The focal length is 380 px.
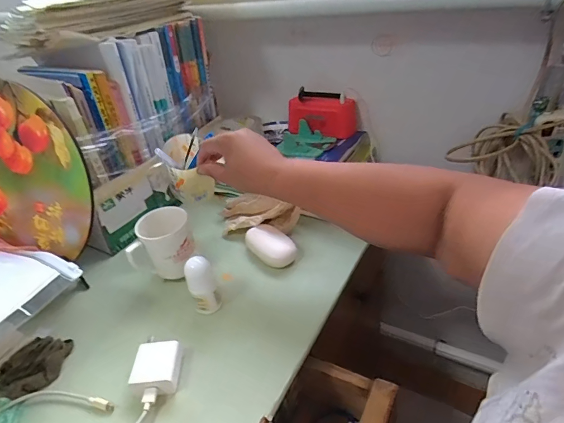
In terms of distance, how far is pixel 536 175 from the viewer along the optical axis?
60.5cm

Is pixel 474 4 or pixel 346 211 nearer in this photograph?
pixel 346 211

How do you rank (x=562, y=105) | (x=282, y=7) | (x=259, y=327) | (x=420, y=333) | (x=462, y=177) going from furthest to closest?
(x=420, y=333), (x=282, y=7), (x=562, y=105), (x=259, y=327), (x=462, y=177)

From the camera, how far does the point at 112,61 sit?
1.935ft

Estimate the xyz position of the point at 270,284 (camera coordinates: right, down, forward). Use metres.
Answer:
(-0.017, 0.106, 0.556)

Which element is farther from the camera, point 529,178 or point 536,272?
point 529,178

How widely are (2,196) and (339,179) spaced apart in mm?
490

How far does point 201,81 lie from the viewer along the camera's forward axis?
2.495 ft

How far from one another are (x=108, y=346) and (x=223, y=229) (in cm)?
25.2

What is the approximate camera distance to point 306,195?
45.6 cm

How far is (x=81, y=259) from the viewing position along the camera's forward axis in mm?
651

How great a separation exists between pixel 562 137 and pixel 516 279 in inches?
16.30

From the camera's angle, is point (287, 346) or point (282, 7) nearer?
point (287, 346)

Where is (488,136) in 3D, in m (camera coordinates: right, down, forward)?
(0.334, -0.121, 0.620)

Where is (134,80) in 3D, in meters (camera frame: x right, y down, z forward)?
(-0.240, -0.214, 0.626)

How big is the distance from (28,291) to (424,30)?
0.65m

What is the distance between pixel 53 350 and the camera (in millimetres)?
471

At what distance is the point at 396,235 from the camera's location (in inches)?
16.74

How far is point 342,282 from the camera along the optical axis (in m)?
0.51

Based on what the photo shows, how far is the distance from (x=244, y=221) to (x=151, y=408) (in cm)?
30.4

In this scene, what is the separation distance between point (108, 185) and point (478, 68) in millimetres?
638

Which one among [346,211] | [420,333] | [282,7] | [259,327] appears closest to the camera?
[346,211]

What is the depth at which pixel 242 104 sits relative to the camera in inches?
36.93
